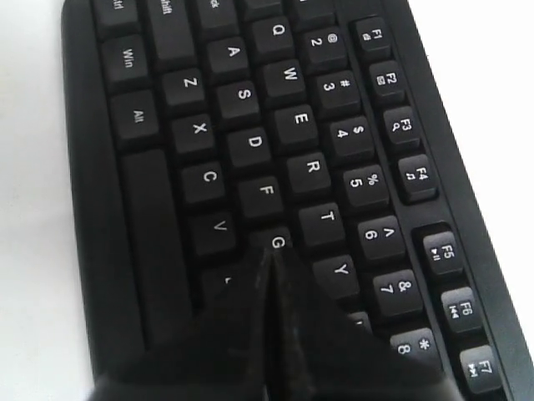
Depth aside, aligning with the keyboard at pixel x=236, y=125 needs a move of 1.2 cm to the left and 4.1 cm up.
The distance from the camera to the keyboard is 15.3 cm.
